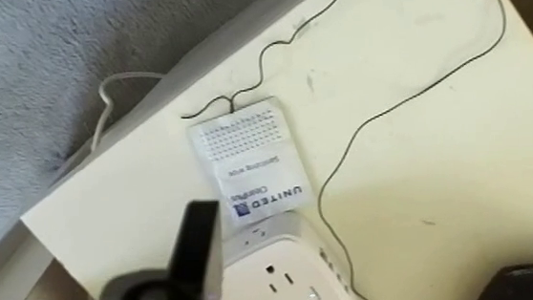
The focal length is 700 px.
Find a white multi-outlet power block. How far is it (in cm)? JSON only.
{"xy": [291, 289], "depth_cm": 46.5}
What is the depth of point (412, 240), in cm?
49.5
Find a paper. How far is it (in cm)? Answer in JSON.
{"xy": [250, 160], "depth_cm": 47.6}
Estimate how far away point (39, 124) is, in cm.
117.0
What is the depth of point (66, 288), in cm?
56.4
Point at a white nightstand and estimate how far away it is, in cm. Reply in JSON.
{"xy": [478, 189], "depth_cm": 48.2}
